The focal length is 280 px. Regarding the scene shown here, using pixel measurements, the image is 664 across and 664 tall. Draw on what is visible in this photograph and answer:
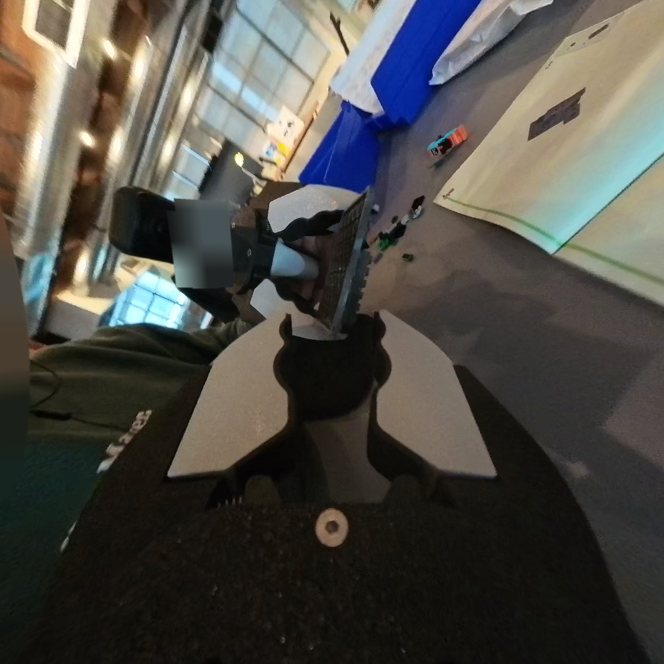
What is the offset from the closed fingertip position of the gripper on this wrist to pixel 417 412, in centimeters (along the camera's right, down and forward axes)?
(2.3, 3.1, -6.8)

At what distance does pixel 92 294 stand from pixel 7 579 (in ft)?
19.720

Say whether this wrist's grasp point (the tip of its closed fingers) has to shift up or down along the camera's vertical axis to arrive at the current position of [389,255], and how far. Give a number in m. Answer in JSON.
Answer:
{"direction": "up", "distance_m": 0.094}

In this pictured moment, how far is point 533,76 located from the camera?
11.25 inches

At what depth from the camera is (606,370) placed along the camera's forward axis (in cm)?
14.1

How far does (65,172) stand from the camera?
3028mm

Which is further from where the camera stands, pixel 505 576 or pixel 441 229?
pixel 441 229

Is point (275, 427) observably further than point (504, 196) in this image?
No

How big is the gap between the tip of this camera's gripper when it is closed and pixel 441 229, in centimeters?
22.4

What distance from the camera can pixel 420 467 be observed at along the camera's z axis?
6.4 centimetres

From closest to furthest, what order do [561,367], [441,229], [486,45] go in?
[561,367], [441,229], [486,45]

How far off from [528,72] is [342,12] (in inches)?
253.21

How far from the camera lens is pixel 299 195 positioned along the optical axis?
0.618ft

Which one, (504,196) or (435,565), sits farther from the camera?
(504,196)

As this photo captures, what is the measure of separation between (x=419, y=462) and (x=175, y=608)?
0.164ft

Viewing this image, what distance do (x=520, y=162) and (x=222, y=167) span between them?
5628 mm

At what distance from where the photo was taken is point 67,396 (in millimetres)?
268

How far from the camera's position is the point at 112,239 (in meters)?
0.187

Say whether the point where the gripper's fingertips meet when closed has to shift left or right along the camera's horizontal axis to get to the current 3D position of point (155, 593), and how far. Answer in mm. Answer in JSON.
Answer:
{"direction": "left", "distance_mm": 27}

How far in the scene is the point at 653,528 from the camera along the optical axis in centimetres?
11.0

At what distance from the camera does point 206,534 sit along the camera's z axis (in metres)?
0.049

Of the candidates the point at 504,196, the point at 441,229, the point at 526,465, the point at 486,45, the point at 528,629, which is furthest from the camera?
the point at 486,45

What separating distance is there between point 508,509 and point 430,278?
255mm

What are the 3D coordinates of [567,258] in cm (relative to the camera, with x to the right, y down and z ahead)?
(14.9, -4.6, 17.6)

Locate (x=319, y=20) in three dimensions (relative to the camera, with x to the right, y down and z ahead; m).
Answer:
(-0.216, -5.174, 4.634)

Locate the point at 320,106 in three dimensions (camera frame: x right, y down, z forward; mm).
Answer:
(-108, -2038, 2520)

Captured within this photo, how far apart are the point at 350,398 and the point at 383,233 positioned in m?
0.256
